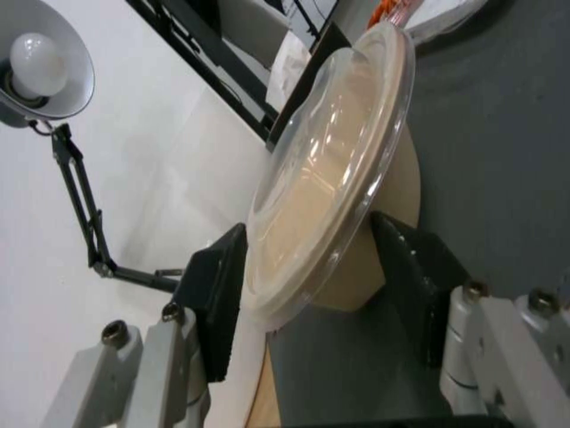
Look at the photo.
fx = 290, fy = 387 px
Depth check: which is nearer the camera, pixel (367, 300) or pixel (508, 197)? Answer: pixel (508, 197)
Depth check: which is nearer the camera, pixel (35, 141) or pixel (423, 169)? Answer: pixel (423, 169)
Depth check: which is nearer the camera, pixel (399, 408) or pixel (119, 108)? Answer: pixel (399, 408)
How far back from the lens is pixel (238, 166)? (Unit: m) Roughly is fine. Digits only. Answer: 0.64
How far from pixel (508, 197) is pixel (119, 108)? (Unit: m) Roughly is fine. Digits only. Answer: 0.70
What distance separates pixel (399, 408) from pixel (423, 169)? (Unit: m) Roughly is fine. Digits only. Answer: 0.12
